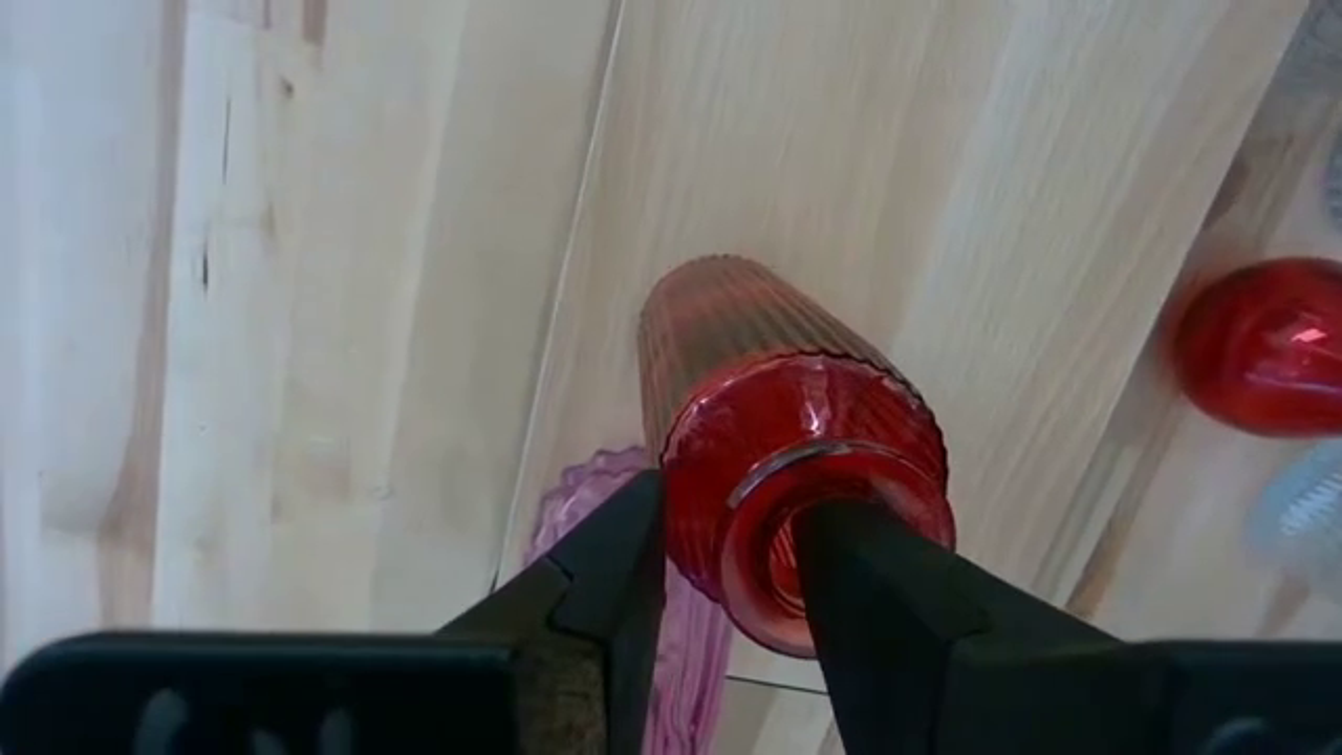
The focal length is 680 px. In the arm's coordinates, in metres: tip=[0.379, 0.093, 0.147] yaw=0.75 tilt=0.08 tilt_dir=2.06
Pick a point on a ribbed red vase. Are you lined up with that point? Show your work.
Ribbed red vase: pixel (776, 399)
Going straight down, the gripper lands at: (738, 501)
Gap right in the image ≈ 0.006 m
Gap up in the image ≈ 0.018 m
Image right, in the arm's axes = (cos(yaw), sin(yaw)) = (cos(0.75), sin(0.75)) = (0.732, 0.682)
Image up, in the arm's axes = (-sin(yaw), cos(yaw)) = (-0.682, 0.732)
Move = gap right · image right + gap up · image up = 0.006 · (0.732, 0.682) + 0.018 · (-0.682, 0.732) = (-0.008, 0.017) m
New position = tip + move = (0.379, 0.093) + (-0.008, 0.017) = (0.371, 0.110) m
Length of the move = √((-0.008)² + 0.017²) = 0.019 m
Lined up (within 0.02 m)? 0.019 < 0.02, so yes
